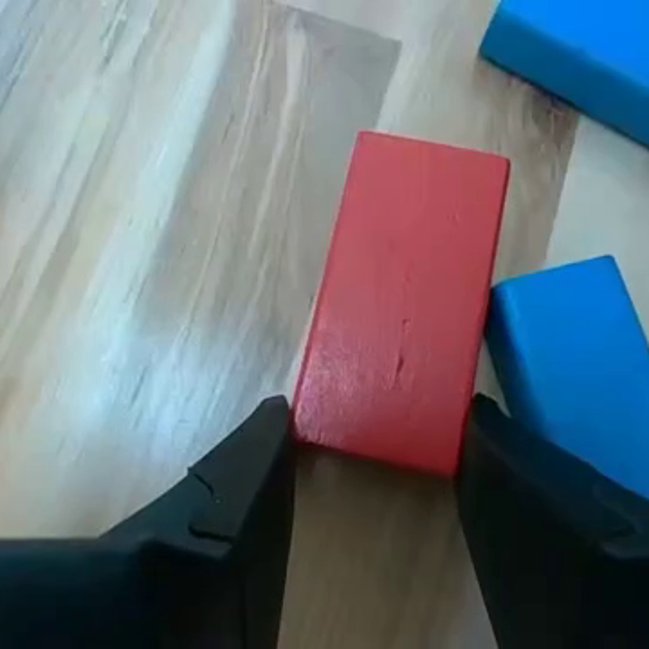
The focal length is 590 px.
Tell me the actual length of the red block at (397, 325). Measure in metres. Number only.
0.056
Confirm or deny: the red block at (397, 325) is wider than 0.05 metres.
no
